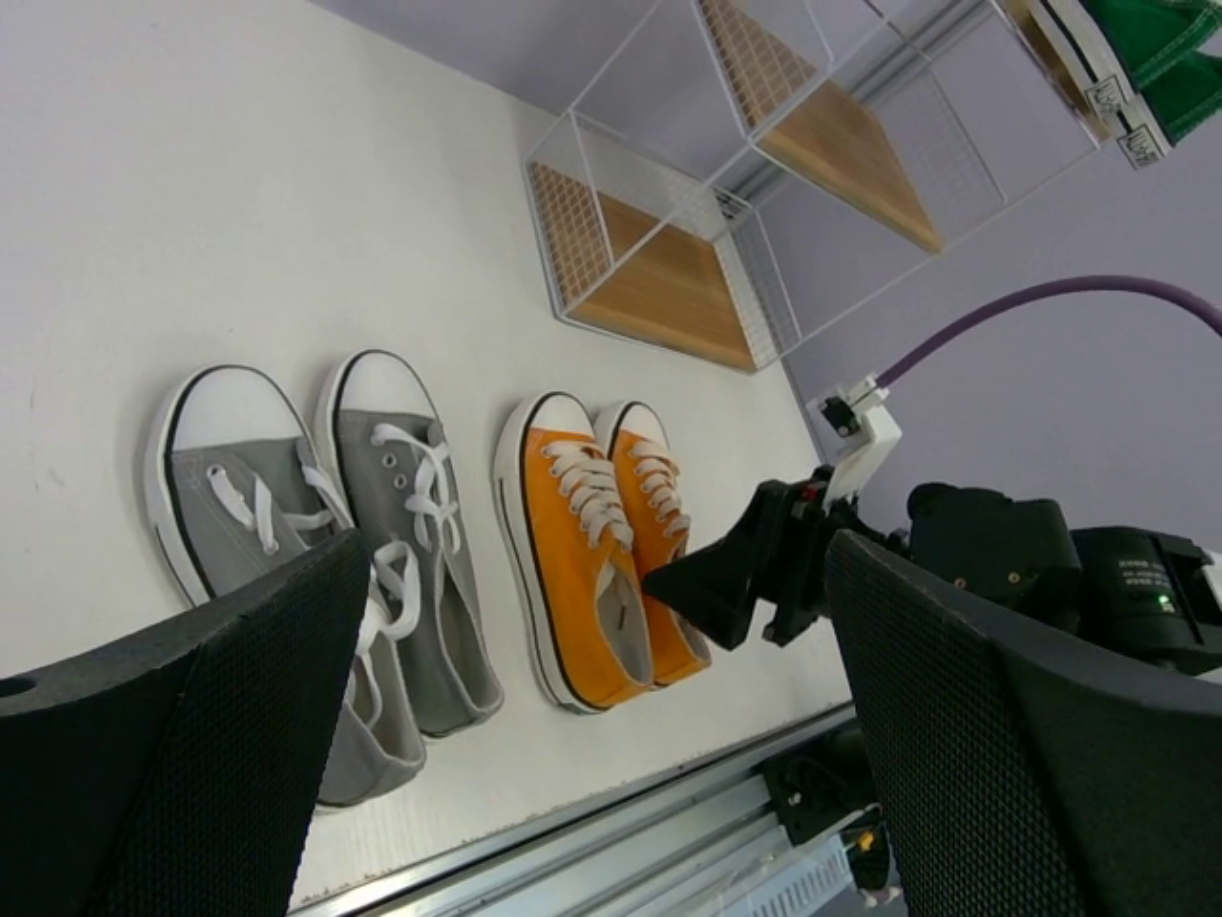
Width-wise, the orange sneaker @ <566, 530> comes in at 8.8 cm.
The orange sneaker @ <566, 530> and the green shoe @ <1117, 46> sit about 47.3 cm from each other.
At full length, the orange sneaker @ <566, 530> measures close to 23.1 cm.
